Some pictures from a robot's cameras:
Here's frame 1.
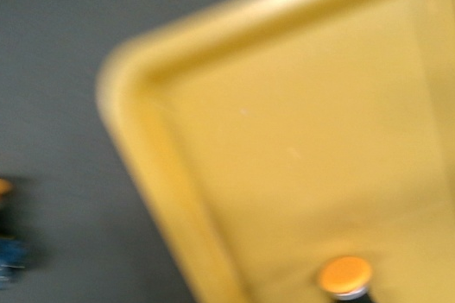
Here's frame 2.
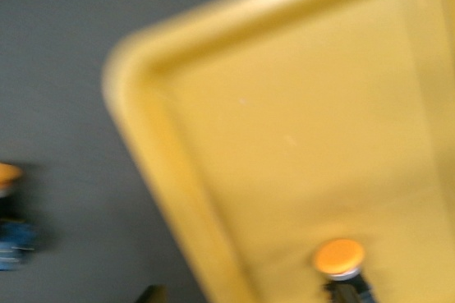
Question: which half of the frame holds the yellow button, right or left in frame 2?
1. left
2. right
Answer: 2

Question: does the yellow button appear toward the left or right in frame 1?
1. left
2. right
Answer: 2

